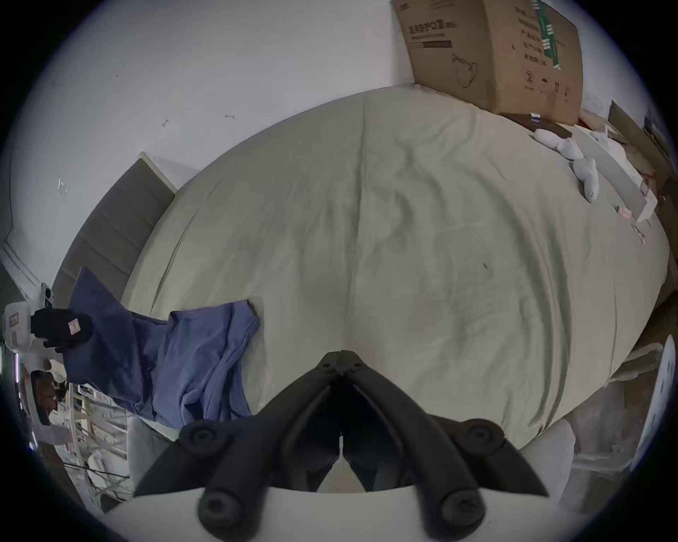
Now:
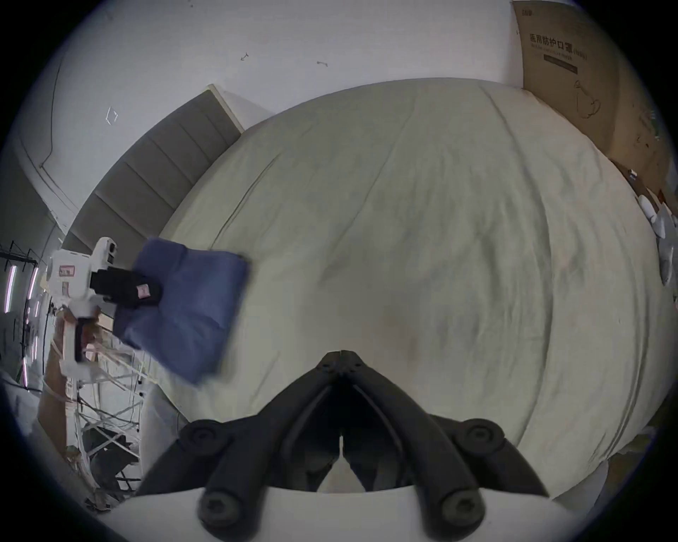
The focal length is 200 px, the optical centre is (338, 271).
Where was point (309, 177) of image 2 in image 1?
[208, 232]
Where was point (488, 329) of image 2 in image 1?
[294, 311]
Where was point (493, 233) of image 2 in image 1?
[308, 237]
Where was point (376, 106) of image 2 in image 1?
[265, 150]
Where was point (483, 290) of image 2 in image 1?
[292, 283]
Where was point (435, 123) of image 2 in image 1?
[299, 155]
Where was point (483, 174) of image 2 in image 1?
[317, 189]
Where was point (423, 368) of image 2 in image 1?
[254, 347]
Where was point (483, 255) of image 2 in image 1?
[297, 258]
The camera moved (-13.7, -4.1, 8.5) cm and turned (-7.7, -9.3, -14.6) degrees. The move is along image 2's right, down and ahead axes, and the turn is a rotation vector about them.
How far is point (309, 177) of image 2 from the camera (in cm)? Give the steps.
Same point in image 1: (208, 232)
Lens distortion: too large to triangulate
Estimated depth ≈ 30.7 cm
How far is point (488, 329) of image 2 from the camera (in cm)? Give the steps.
Same point in image 1: (294, 311)
Lens distortion: too large to triangulate
Estimated depth ≈ 12.7 cm
